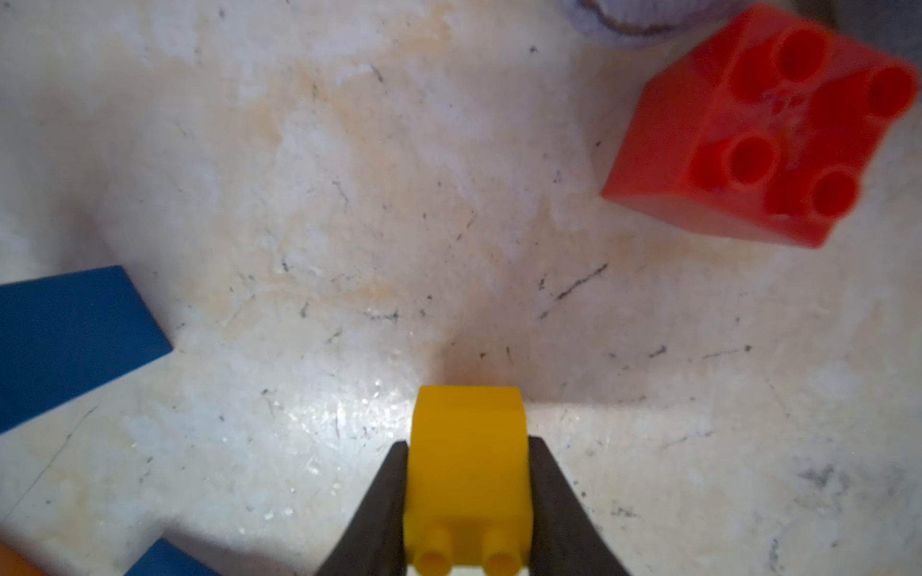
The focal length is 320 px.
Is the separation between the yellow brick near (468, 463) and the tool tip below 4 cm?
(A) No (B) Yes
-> B
